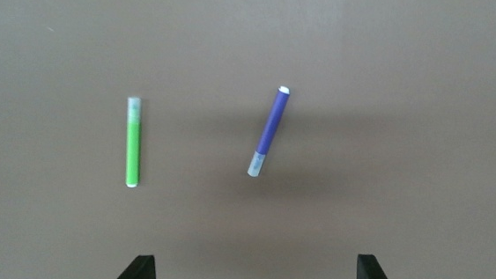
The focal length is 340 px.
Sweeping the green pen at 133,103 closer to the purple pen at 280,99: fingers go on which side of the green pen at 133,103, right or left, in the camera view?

Left.

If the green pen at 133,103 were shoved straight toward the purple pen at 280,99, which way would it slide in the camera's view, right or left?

Right.

